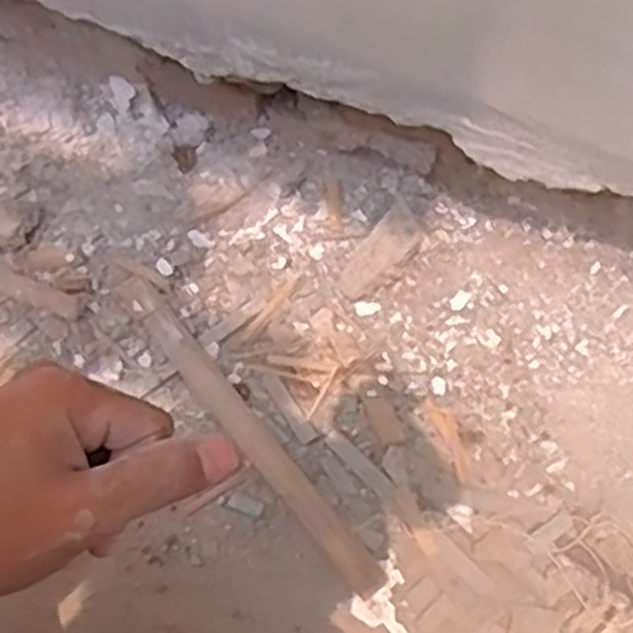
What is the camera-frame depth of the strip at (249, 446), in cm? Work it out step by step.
Edge pixels: (118, 270), (376, 591)
Physical span parallel to the image plane: about 30.4 cm
Span in the image = sqrt((376 - 118)^2 + (591 - 270)^2) = 412 px
Focal length: about 900 px
Distance from the camera = focal length * physical span / span in the image = 900 * 30.4 / 412 = 66.4 cm
